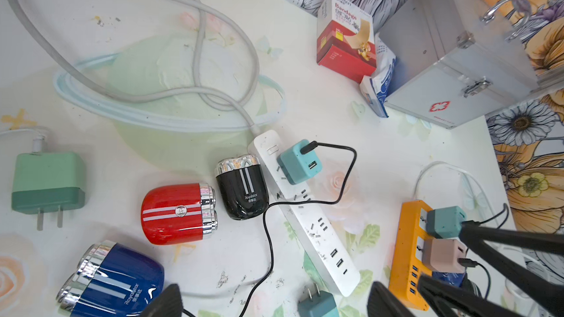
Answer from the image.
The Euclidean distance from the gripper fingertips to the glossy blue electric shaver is 16.3 centimetres.
